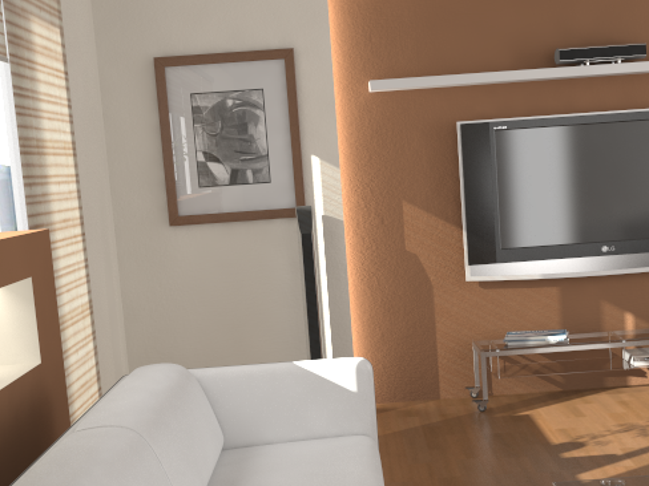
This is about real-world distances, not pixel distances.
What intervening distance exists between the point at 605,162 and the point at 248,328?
217 cm

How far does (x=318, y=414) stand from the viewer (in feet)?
14.1

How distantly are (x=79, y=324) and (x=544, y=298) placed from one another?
106 inches

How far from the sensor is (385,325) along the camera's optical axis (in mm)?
6666

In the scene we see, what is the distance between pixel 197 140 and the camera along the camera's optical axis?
6356 mm

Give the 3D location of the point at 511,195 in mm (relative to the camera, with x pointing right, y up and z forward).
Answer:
(1032, 259, 6516)

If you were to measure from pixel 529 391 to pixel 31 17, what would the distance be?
3.42 m

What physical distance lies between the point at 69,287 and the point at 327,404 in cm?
148

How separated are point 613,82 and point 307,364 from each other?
3101 millimetres

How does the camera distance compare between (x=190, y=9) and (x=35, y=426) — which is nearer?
(x=35, y=426)

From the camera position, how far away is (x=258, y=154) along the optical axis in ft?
20.9

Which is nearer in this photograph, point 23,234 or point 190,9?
point 23,234

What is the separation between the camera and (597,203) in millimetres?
6514

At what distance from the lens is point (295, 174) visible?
250 inches

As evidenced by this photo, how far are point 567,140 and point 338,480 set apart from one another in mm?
3369

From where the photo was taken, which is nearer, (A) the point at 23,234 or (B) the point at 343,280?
(A) the point at 23,234

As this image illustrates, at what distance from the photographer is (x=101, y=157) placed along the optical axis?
20.5ft

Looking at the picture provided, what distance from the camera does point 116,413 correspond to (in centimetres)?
338

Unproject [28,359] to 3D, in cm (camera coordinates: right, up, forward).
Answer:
(-107, -42, 430)

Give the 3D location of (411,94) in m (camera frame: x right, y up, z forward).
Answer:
(0.48, 0.81, 6.58)

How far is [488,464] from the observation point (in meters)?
5.17
